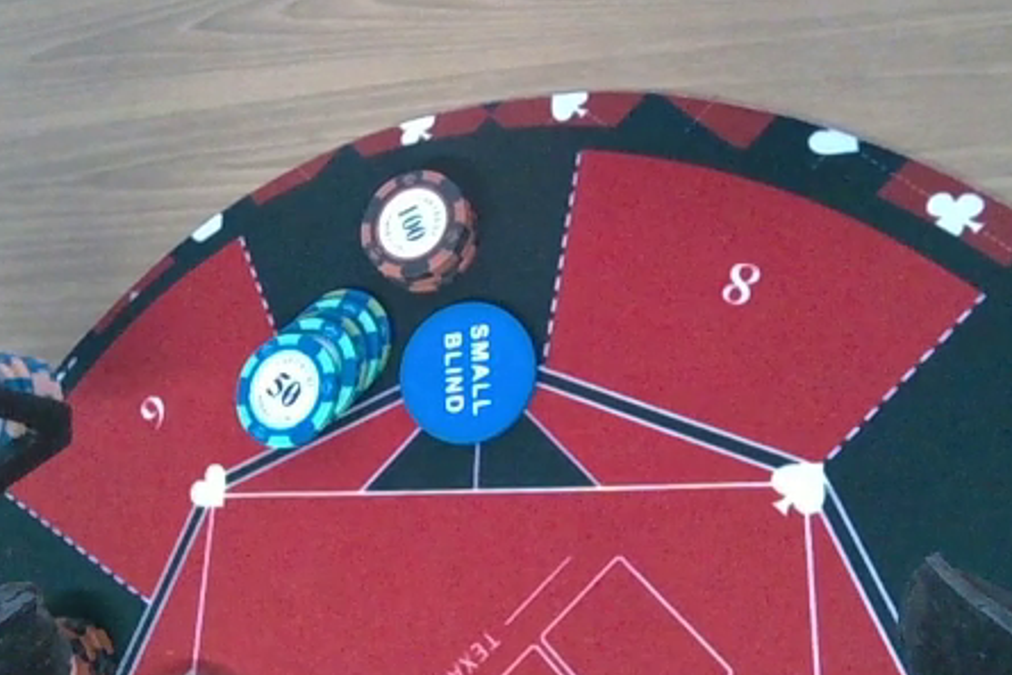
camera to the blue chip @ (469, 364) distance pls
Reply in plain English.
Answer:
The distance from the camera to the blue chip @ (469, 364) is 29.9 cm.
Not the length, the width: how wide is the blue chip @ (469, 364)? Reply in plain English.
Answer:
The blue chip @ (469, 364) is approximately 4.7 cm in width.
